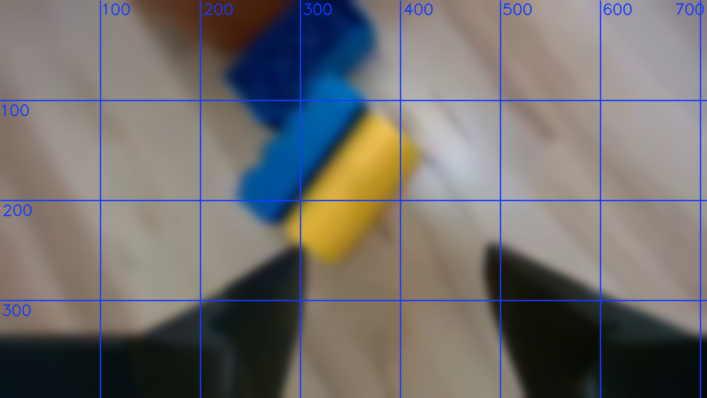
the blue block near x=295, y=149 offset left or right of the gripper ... 1.4 inches left.
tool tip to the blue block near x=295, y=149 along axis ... 1.8 inches.
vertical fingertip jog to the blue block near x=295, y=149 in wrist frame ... 1.0 inches up.
